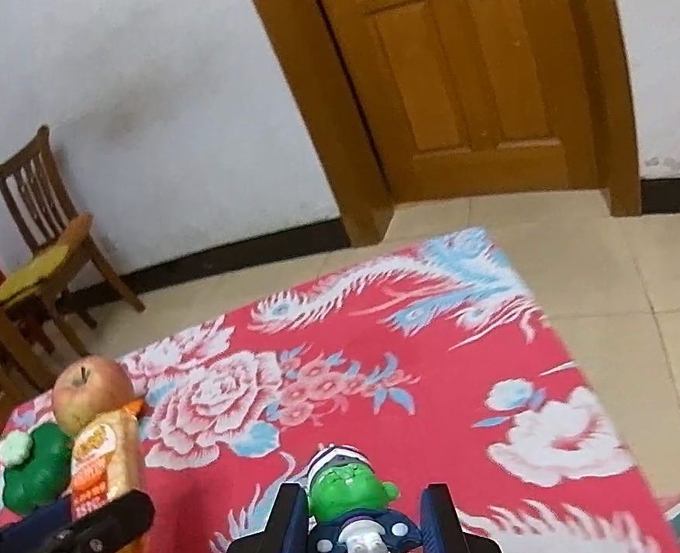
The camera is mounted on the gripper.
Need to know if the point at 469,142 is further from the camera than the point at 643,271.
Yes
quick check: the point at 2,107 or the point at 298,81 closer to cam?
The point at 298,81
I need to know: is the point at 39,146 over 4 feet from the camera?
Yes
